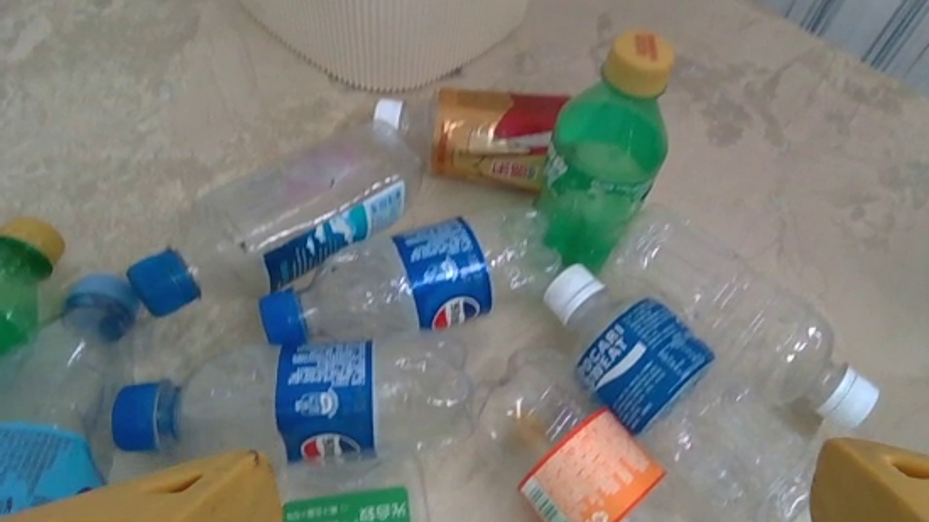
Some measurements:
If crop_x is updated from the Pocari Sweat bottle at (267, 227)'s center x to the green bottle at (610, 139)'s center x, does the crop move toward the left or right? right
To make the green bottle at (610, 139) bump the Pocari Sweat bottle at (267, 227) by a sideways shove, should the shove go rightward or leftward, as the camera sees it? leftward
